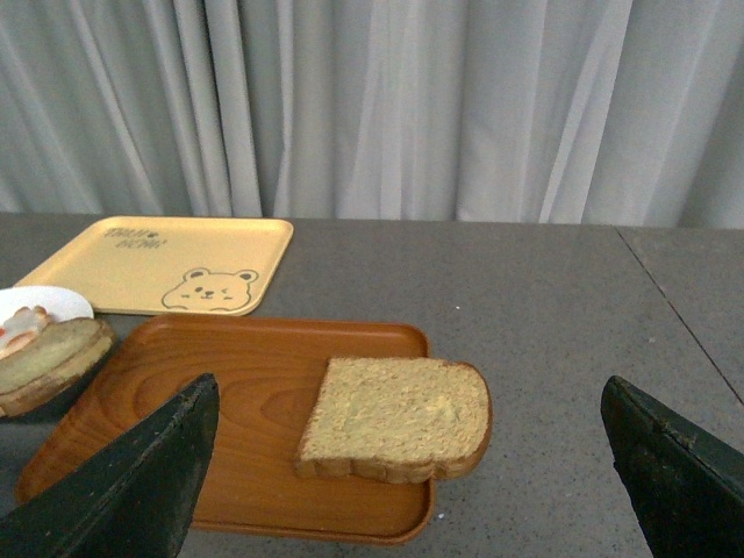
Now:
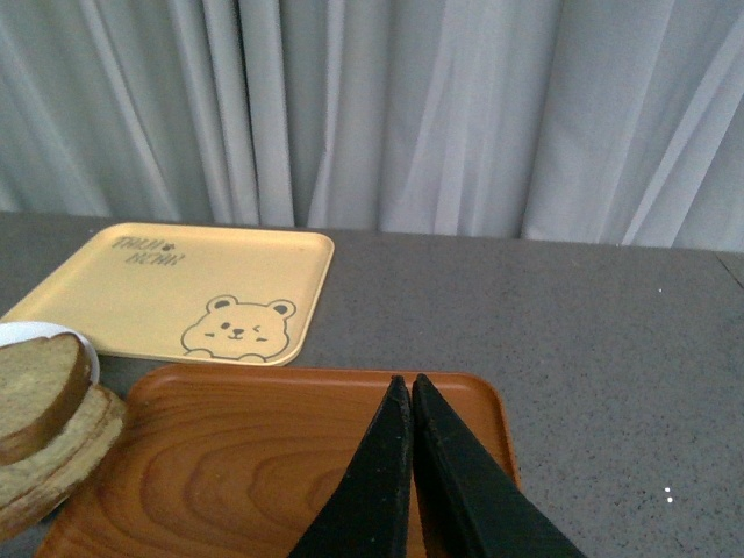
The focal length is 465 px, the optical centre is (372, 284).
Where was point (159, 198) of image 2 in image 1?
[145, 195]
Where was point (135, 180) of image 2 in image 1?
[124, 180]
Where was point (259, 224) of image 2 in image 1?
[232, 215]
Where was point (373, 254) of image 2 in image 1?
[328, 235]
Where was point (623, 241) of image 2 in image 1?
[540, 219]
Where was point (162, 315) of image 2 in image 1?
[146, 284]
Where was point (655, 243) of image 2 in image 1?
[566, 220]
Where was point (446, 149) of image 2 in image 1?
[384, 144]
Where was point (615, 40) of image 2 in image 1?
[505, 51]
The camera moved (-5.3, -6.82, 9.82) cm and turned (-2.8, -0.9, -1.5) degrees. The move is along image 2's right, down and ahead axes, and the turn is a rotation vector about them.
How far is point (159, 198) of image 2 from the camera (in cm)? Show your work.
Same point in image 1: (145, 195)
Lens distortion: small
Corrected for the turn = (145, 195) rotated by (2.8, 0.9, 1.5) degrees = (154, 166)
Disparity in y = 166 - 198 = -32 px
Pixels from centre = 166 - 284 = -118 px
Depth = (focal length * move down - pixels from centre * move ahead) / disparity = (465 * (-6.82) - (-118) * 9.82) / (-32) = (-3171.3 - (-1158.76)) / (-32) = -2012.54 / (-32) = 62.9 cm
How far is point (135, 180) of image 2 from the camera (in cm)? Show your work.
Same point in image 1: (124, 180)
Lens distortion: small
Corrected for the turn = (124, 180) rotated by (2.8, 0.9, 1.5) degrees = (133, 150)
Disparity in y = 150 - 180 = -30 px
Pixels from centre = 150 - 284 = -134 px
Depth = (focal length * move down - pixels from centre * move ahead) / disparity = (465 * (-6.82) - (-134) * 9.82) / (-30) = (-3171.3 - (-1315.88)) / (-30) = -1855.42 / (-30) = 61.8 cm
